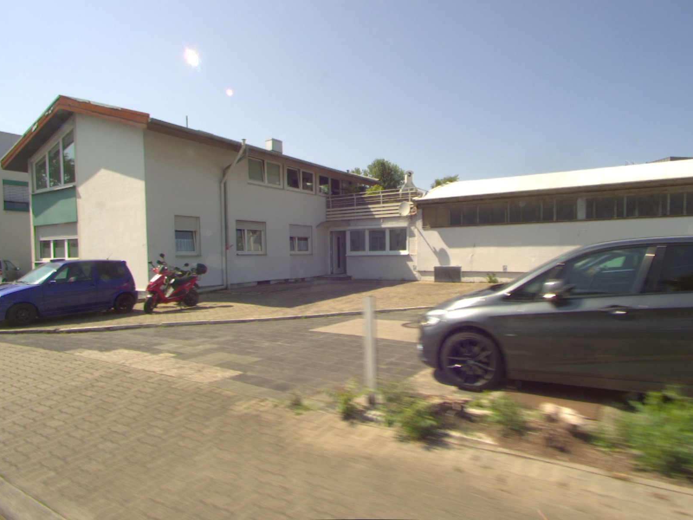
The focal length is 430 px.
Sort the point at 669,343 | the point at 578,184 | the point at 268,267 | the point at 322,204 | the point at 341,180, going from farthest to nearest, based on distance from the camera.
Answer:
the point at 341,180
the point at 322,204
the point at 268,267
the point at 578,184
the point at 669,343

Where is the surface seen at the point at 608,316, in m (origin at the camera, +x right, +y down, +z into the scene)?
(2.39, 0.50, 3.77)

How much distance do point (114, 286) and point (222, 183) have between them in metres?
6.37

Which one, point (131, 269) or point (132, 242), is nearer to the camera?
point (131, 269)

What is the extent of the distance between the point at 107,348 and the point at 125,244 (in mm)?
8751

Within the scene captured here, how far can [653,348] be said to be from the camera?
11.8 feet

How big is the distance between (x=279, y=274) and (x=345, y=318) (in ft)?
31.8

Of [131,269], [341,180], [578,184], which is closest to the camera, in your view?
[131,269]

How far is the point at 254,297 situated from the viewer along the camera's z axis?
13663 mm

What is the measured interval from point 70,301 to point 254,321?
177 inches

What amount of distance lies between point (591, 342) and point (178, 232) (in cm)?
1714

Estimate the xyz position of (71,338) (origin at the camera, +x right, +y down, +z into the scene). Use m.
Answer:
(-4.98, 1.37, 7.89)

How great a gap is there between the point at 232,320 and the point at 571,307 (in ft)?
25.2

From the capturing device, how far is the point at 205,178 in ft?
51.6

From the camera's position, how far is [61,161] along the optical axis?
1899cm

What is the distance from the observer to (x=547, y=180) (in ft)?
58.7

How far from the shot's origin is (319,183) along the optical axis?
70.6 ft

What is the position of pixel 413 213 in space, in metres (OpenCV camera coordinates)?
(3.07, -2.03, 19.22)

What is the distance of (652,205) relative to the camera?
14.4m

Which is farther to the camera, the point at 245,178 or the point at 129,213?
the point at 245,178

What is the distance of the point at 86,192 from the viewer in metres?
15.9

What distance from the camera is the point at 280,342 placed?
708 cm
